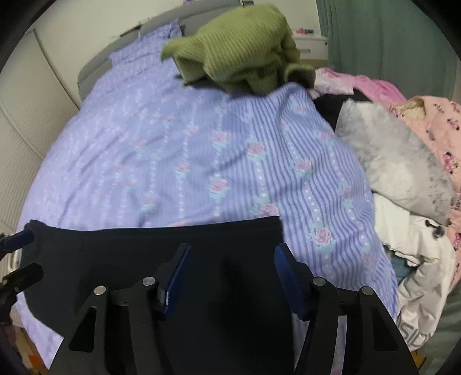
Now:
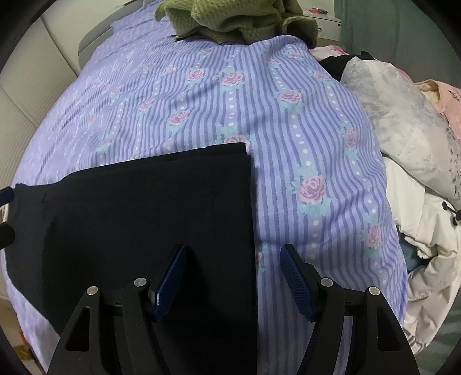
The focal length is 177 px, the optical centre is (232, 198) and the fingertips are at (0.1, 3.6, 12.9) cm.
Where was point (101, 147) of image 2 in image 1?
[146, 207]
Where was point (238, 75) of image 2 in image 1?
[261, 145]
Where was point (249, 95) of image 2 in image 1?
[272, 167]
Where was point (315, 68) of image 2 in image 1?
[317, 124]
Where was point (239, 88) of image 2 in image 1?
[264, 160]
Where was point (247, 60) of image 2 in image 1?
[265, 128]
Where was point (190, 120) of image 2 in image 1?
[230, 191]
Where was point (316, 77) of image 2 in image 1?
[320, 139]
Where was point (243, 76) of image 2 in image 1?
[264, 146]
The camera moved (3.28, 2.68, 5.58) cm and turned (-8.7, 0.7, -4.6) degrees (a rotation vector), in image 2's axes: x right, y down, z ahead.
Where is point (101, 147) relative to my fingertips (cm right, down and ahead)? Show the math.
Same point in image 1: (146, 207)
Lens distortion: too large to triangulate
Depth by eye ≈ 16.0 cm
Right of the camera ≈ -15.3 cm
Down from the camera ≈ -6.0 cm
Offset = (right, down, depth) − fingertips = (-15.3, -6.0, 16.0) − (0.1, 3.6, 12.9) = (-15.4, -9.6, 3.1) cm
Between the fingers? no
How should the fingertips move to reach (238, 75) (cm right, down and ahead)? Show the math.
Same point in image 1: (261, 145)
Lens distortion: too large to triangulate
Depth by eye ≈ 14.7 cm
Right of the camera ≈ 0.7 cm
Down from the camera ≈ -12.4 cm
Offset = (right, down, depth) − fingertips = (0.7, -12.4, 14.7) − (0.1, 3.6, 12.9) = (0.6, -16.0, 1.8) cm
Between the fingers? no
